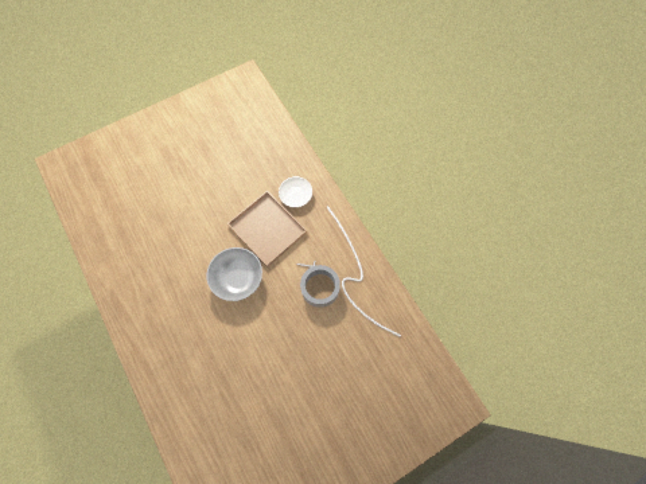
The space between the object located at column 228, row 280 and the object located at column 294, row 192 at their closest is 6.6 in.
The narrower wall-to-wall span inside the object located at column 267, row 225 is 5.4 in.
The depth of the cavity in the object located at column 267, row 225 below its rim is 0.6 in.
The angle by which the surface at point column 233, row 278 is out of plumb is 89 degrees.
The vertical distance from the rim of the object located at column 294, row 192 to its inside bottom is 0.8 in.
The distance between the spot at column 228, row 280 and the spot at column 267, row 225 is 7.1 in.
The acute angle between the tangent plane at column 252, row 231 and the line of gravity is 90 degrees.
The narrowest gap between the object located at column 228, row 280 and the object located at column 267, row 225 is 0.6 in.
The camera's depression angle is 71 degrees.
